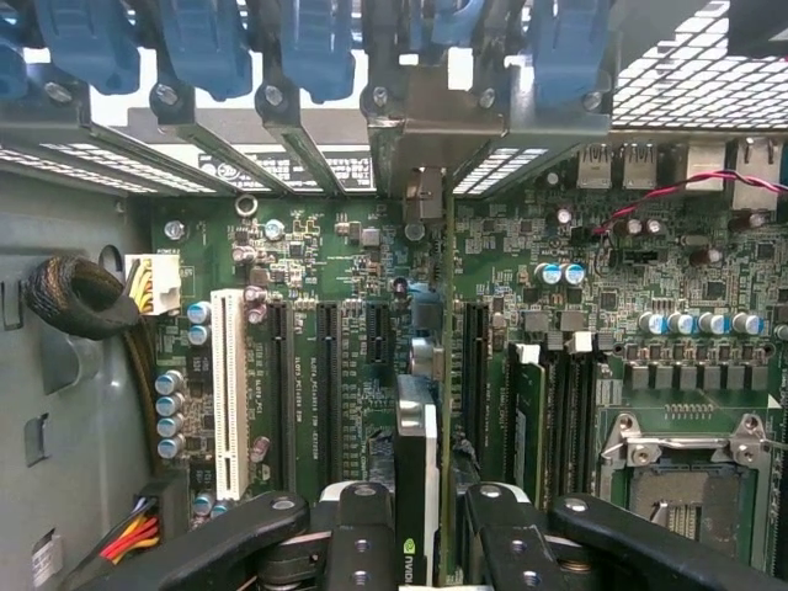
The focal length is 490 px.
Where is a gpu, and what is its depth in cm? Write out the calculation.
Position in the image: (418, 494)
Opposite edges: (394, 480), (438, 478)
Size in the image = sqrt((438 - 394)^2 + (480 - 478)^2) = 44 px
True size ≈ 1.3 cm
Depth = focal length * true size / size in the image = 490 * 1.3 / 44 = 14.5 cm
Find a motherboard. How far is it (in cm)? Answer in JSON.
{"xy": [358, 264], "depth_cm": 20.4}
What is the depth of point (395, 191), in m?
0.18
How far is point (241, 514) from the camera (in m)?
0.09
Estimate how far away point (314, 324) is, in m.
0.21
